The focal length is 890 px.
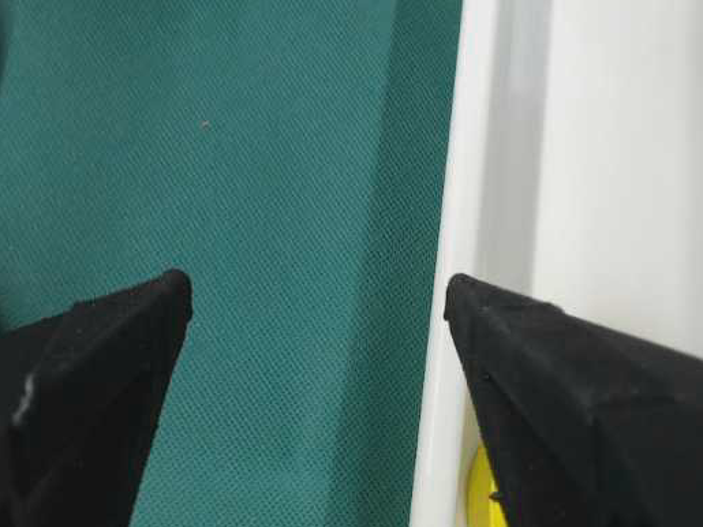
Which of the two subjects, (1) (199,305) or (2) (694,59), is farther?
(2) (694,59)

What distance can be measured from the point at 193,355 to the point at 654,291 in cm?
14.3

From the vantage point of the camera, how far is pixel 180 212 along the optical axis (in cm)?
25.4

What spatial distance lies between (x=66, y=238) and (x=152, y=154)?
0.034 metres

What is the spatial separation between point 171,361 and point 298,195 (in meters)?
0.128

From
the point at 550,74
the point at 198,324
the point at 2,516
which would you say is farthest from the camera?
the point at 550,74

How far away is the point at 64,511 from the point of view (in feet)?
0.386

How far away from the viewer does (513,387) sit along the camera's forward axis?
120 millimetres

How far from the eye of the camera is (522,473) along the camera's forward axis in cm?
12.3

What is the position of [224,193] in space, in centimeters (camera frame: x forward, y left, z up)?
(25.8, 3.7, 2.0)

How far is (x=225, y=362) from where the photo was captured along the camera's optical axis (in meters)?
0.246

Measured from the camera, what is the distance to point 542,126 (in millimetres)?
283

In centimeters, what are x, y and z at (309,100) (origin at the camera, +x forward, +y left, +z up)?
(27.0, 1.3, 5.0)

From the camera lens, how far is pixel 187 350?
245 mm

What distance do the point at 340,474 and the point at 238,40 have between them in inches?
5.21

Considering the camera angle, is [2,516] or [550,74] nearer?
[2,516]

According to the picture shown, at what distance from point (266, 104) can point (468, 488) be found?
4.96 inches

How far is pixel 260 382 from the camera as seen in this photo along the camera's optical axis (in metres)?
0.247

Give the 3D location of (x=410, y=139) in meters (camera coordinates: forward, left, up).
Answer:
(0.273, -0.018, 0.038)

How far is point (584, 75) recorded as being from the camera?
29.1cm

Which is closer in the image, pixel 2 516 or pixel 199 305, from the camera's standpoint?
pixel 2 516

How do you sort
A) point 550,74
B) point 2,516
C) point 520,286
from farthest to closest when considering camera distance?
1. point 550,74
2. point 520,286
3. point 2,516

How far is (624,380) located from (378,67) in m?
0.195
